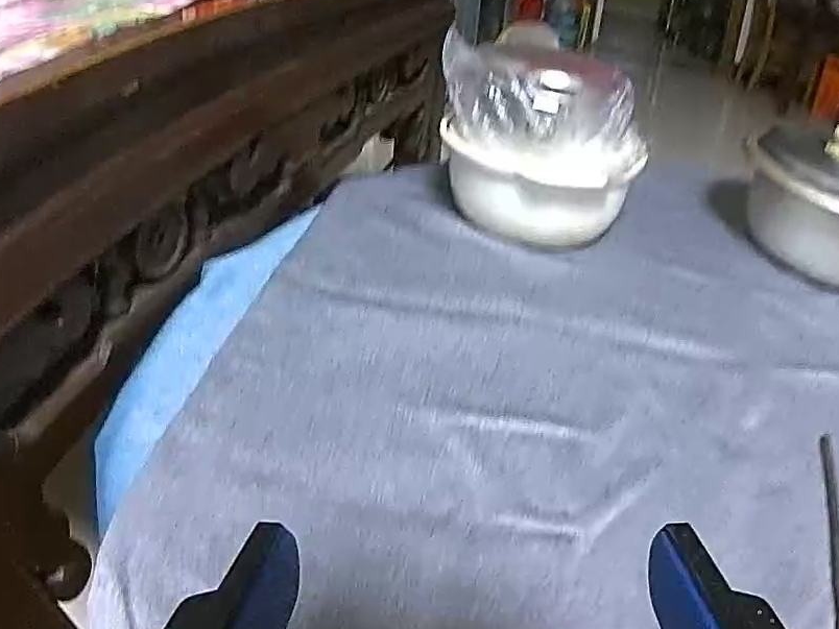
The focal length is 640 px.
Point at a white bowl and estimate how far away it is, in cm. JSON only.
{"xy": [512, 206], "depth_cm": 50.7}
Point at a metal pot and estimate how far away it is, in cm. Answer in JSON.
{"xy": [832, 210], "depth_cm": 48.8}
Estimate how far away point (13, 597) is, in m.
0.297
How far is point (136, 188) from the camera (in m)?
0.348
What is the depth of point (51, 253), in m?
0.291
